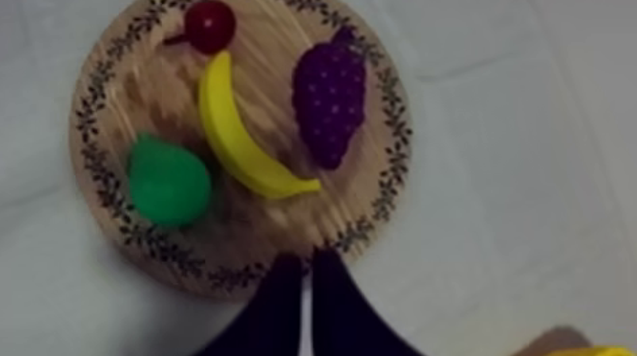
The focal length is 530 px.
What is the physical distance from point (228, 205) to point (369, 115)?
15.1 centimetres

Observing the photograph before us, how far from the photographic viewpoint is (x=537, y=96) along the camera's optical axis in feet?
1.769

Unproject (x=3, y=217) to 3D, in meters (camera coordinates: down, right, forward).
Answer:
(0.035, -0.269, 0.389)

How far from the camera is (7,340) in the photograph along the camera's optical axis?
374 mm

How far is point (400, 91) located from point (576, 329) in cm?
32.5

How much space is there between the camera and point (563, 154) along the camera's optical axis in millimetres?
537

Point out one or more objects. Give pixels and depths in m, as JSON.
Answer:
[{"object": "banana", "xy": [238, 132], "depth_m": 0.421}]

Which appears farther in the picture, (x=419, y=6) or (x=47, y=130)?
(x=419, y=6)

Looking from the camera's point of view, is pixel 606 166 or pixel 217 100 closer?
pixel 217 100

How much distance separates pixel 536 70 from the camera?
545 mm

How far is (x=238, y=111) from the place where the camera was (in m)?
0.456

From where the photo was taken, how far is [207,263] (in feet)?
1.381

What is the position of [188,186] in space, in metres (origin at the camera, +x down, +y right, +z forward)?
(0.007, -0.097, 0.385)

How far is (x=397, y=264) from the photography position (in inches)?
18.45

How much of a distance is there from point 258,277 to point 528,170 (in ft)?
0.981

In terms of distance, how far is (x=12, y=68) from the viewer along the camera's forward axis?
1.340 feet

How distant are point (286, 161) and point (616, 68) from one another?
37.5cm
